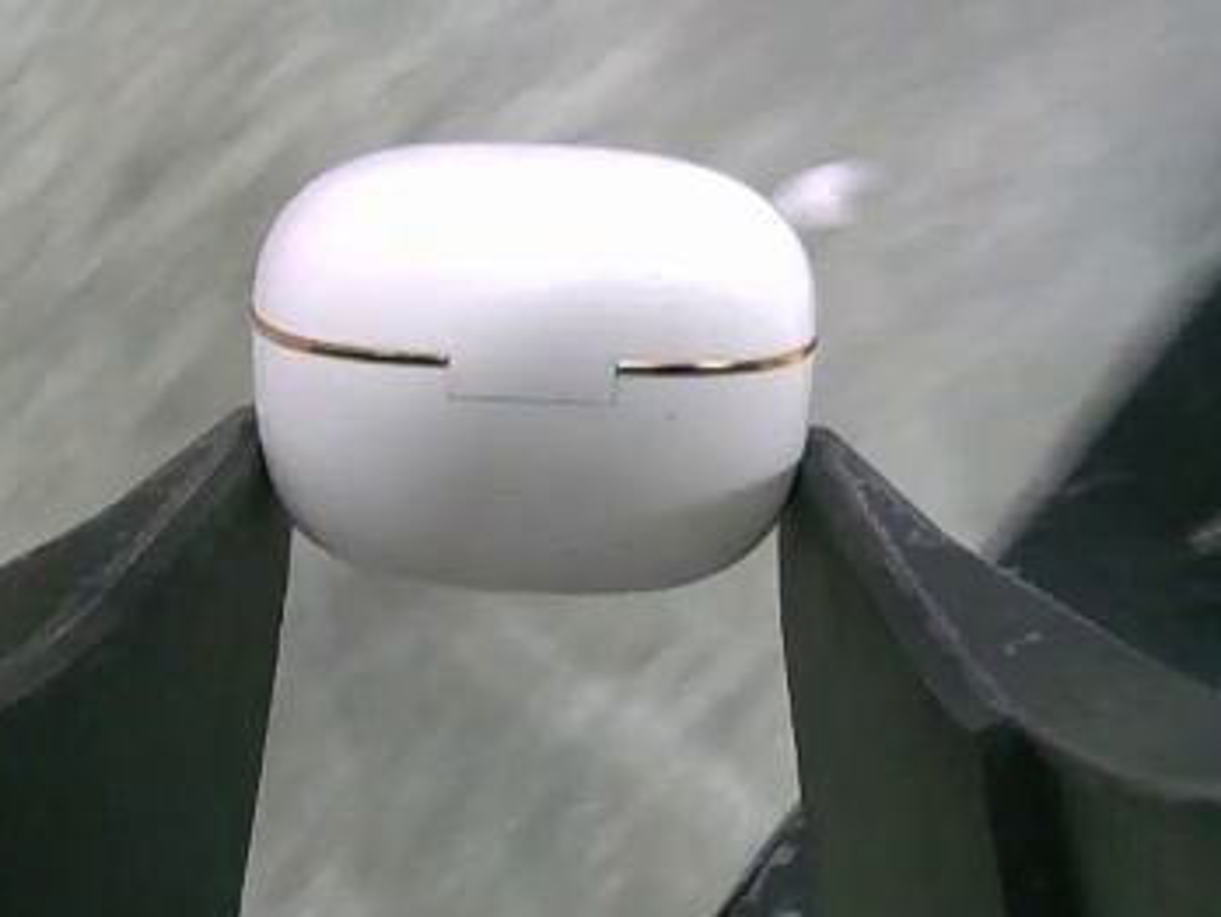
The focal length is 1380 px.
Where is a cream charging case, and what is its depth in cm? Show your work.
Position in the image: (530, 351)
Edges: (258, 360), (811, 378)
Apparent span = √((811 - 258)² + (378 - 360)²) = 553 px
Real span ≈ 5.1 cm
Distance = focal length · real span / apparent span = 1380 · 5.1 / 553 = 12.7 cm
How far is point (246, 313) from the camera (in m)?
0.327
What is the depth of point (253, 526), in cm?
12.5
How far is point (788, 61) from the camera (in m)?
0.445
